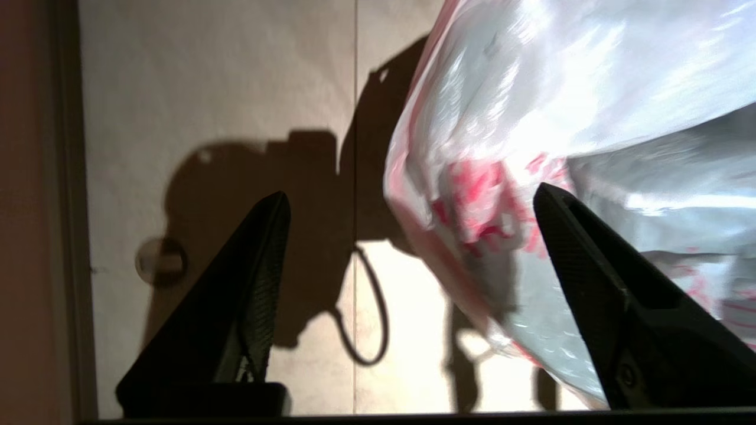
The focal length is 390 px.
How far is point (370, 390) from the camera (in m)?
0.46
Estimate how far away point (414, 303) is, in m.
0.46
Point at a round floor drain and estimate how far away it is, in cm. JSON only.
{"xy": [161, 255], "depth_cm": 44.0}
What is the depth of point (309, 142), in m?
0.43
